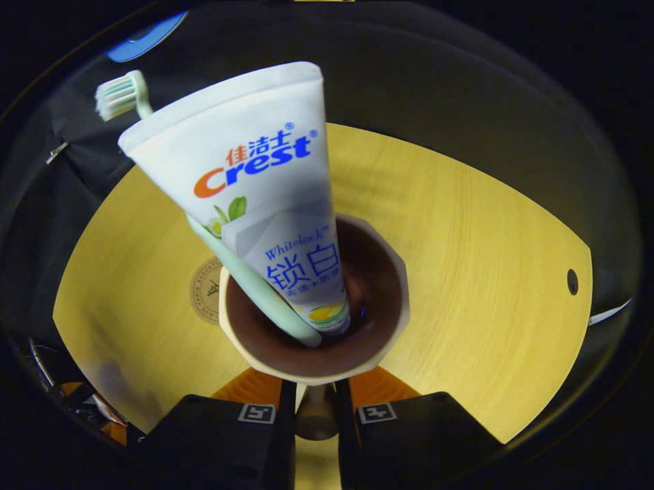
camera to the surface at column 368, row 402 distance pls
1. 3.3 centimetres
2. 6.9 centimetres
2
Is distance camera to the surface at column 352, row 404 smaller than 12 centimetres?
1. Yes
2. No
1
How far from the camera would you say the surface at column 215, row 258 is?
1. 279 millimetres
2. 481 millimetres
1
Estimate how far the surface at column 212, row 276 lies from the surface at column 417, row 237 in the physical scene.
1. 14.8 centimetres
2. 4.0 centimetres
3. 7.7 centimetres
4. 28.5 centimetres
4
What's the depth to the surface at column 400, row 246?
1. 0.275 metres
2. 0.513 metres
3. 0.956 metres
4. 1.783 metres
1
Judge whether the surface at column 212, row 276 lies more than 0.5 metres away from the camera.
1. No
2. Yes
1
